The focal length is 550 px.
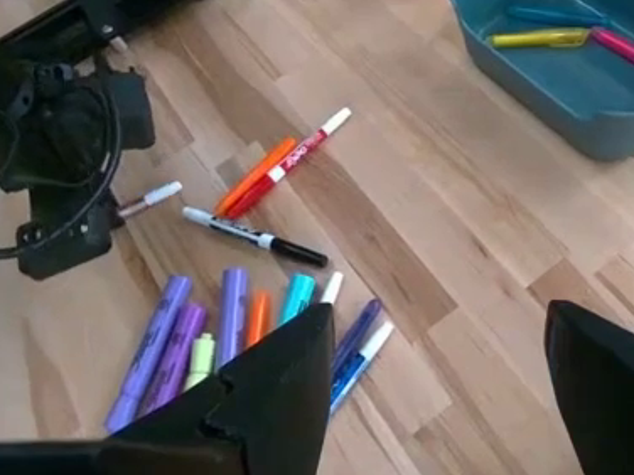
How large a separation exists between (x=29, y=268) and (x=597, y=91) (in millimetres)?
444

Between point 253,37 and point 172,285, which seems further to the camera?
point 253,37

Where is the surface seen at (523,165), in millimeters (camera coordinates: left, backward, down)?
(-163, -411, -56)

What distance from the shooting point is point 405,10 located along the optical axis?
51.6cm

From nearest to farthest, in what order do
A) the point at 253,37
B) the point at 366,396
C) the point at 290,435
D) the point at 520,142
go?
the point at 290,435 < the point at 366,396 < the point at 520,142 < the point at 253,37

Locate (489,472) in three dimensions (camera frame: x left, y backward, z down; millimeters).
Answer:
(-108, -330, 147)

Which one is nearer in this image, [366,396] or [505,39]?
[366,396]

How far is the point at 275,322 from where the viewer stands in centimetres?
41.5

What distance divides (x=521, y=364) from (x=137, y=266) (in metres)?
0.313

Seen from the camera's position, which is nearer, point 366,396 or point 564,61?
point 366,396

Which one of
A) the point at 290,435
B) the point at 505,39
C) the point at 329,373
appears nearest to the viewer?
the point at 290,435

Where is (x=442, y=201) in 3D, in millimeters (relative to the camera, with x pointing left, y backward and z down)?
(-99, -419, -28)

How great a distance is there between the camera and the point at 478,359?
36.0 centimetres

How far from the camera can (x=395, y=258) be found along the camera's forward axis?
0.409 metres

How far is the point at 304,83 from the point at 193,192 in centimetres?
14.2

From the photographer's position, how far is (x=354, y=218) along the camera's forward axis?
434mm

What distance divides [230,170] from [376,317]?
191mm

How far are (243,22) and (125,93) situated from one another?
0.201 meters

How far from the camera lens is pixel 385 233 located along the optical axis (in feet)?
1.381

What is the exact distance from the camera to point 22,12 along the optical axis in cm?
67.0

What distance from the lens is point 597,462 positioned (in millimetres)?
80

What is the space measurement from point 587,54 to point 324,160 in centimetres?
24.2

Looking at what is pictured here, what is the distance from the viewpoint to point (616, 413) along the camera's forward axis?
0.074 meters
